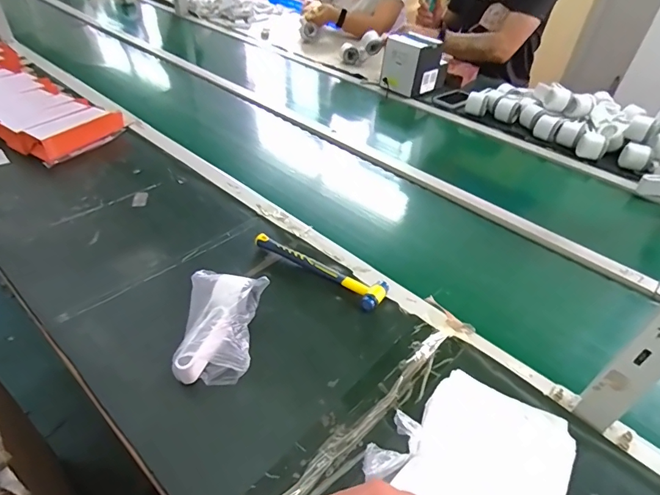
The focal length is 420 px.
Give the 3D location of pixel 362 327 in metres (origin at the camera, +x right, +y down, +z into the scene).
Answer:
(0.049, 0.120, 0.627)

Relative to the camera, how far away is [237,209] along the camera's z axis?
0.826 m

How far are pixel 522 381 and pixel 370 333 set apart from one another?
0.211 metres

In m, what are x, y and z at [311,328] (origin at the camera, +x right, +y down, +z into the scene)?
(-0.027, 0.119, 0.611)

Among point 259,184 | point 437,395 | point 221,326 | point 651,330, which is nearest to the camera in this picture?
point 651,330

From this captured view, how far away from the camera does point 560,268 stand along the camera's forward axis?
79.5 centimetres

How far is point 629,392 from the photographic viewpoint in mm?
470

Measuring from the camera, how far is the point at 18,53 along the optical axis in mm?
1383

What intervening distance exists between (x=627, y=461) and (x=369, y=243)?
0.602 meters

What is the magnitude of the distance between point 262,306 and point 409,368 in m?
0.232

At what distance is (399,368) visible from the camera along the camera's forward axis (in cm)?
57.5

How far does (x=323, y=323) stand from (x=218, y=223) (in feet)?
0.994

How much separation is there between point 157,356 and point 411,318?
37.2 cm

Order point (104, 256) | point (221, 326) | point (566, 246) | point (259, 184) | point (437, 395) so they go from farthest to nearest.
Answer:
point (259, 184)
point (566, 246)
point (104, 256)
point (221, 326)
point (437, 395)

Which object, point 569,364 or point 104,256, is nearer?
point 569,364

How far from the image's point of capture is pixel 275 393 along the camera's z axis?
53.8 centimetres

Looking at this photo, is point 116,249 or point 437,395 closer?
point 437,395

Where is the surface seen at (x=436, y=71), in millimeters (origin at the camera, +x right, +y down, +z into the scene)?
(322, -532, 1329)

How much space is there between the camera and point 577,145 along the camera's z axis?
110.8 centimetres

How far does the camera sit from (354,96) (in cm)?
216.9

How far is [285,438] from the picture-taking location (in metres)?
0.494

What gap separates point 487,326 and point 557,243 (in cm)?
25.2
